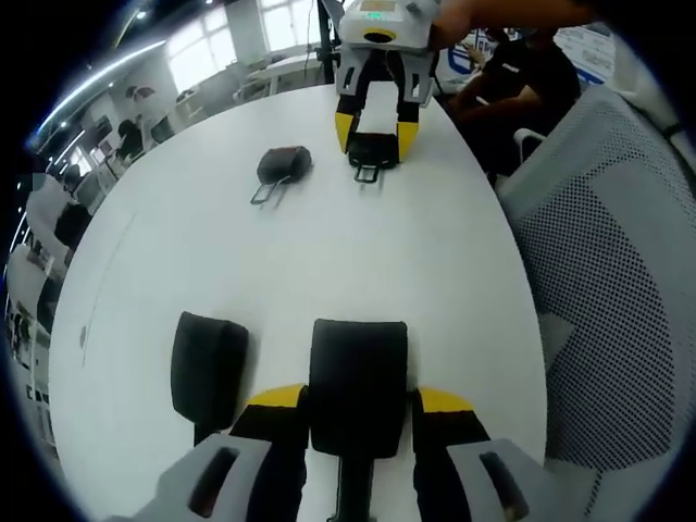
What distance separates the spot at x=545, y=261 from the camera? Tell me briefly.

Roughly 17.3 cm.

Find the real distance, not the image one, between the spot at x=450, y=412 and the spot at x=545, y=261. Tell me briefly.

Roughly 19.1 cm in a straight line.

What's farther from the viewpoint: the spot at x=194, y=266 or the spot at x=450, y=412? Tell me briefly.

The spot at x=194, y=266 is deeper.

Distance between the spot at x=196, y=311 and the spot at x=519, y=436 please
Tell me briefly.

Close to 26.5 cm.

